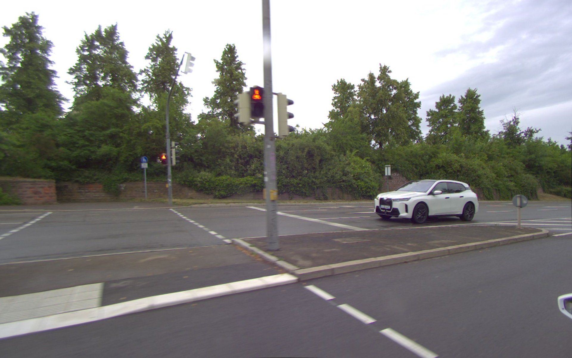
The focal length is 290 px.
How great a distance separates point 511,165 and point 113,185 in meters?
39.9

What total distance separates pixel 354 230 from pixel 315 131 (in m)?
16.5

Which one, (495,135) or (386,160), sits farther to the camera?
(495,135)

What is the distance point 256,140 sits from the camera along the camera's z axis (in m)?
22.5

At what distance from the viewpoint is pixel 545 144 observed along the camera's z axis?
44020 mm

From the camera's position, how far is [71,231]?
790 centimetres

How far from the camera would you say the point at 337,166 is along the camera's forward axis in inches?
920

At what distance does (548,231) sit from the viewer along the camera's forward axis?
9.03 meters

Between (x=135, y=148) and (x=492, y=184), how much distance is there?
112ft

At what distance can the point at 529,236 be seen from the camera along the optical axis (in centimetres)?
832

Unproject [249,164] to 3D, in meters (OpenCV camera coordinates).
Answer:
(-2.84, -1.18, 21.51)

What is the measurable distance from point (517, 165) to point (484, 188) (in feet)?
36.7

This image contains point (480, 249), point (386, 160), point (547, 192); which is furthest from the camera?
point (547, 192)

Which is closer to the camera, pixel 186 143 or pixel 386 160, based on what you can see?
pixel 186 143

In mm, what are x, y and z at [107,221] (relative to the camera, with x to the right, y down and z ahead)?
(-5805, 1251, 9421)

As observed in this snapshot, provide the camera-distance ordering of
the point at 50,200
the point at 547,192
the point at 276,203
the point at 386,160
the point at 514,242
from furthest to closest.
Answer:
the point at 547,192, the point at 386,160, the point at 50,200, the point at 514,242, the point at 276,203

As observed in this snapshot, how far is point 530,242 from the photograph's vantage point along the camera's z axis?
24.2 feet

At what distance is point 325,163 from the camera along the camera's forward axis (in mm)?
23363

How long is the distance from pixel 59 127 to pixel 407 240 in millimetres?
23513

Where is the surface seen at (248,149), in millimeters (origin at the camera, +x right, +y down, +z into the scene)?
(-2966, -2231, 21852)

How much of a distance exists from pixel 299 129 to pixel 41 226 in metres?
23.7

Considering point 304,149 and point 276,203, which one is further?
point 304,149

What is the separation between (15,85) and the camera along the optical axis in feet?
89.7
